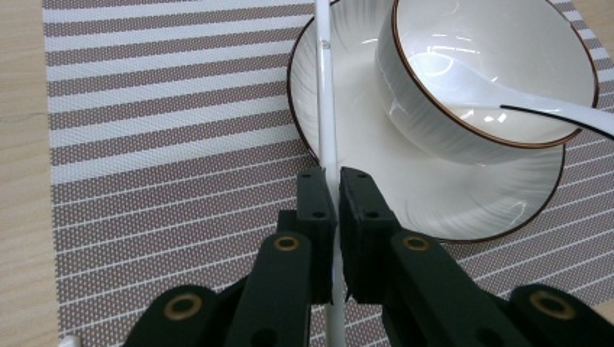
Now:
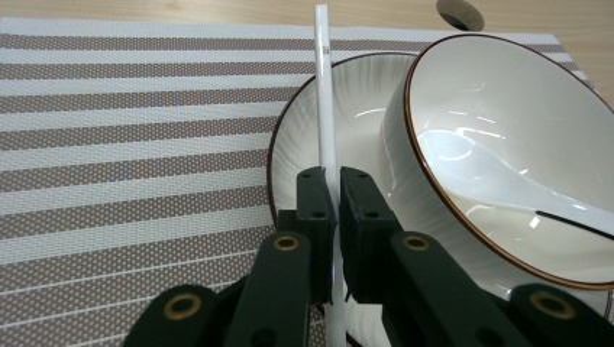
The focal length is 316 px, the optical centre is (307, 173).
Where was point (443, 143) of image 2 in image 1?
[429, 63]
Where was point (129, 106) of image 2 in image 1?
[162, 52]
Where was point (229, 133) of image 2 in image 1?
[249, 70]
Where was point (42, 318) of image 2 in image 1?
[133, 214]
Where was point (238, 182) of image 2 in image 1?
[262, 109]
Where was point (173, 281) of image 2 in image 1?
[223, 185]
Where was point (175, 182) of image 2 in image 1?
[212, 112]
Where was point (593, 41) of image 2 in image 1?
out of view
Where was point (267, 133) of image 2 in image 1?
[281, 68]
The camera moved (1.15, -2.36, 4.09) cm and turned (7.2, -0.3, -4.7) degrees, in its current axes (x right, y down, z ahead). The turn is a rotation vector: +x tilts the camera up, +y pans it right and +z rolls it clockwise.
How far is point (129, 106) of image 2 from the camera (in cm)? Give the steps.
Match in image 1: (162, 52)
Lens distortion: small
With the camera's turn undone = (162, 52) rotated by (-7.2, 0.3, 4.7) degrees = (178, 85)
Parallax in x = 178 - 129 = 49 px
Pixels from centre = 178 - 307 = -129 px
Depth = (focal length × move right - pixels from centre × move ahead) / parallax = (316 × 1.15 - (-129) × 4.09) / 49 = (363.4 - (-527.61)) / 49 = 891.01 / 49 = 18.2 cm
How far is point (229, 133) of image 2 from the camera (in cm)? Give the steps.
Match in image 1: (249, 70)
Lens distortion: small
With the camera's turn undone = (249, 70) rotated by (-7.2, 0.3, 4.7) degrees = (259, 108)
Parallax in x = 259 - 229 = 30 px
Pixels from centre = 259 - 307 = -48 px
Depth = (focal length × move right - pixels from centre × move ahead) / parallax = (316 × 1.15 - (-48) × 4.09) / 30 = (363.4 - (-196.32)) / 30 = 559.72 / 30 = 18.7 cm
